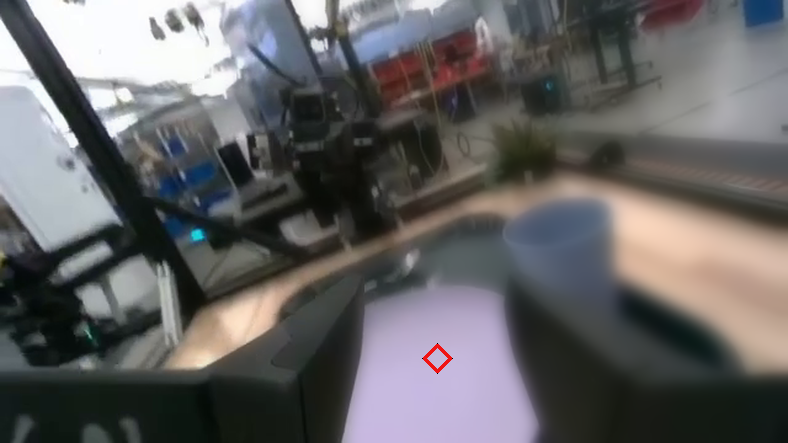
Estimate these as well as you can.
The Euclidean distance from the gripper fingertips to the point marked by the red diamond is 30.7 cm.
